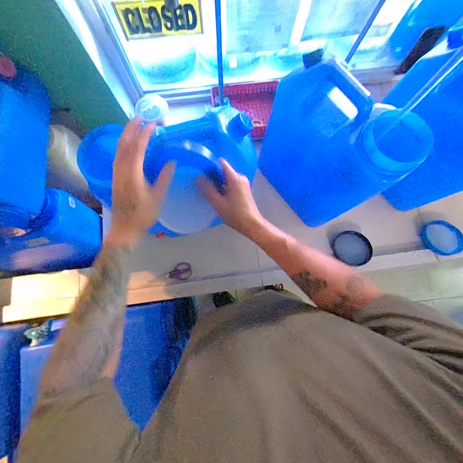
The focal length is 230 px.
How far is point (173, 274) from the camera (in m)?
0.759
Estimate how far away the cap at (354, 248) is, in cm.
78.1
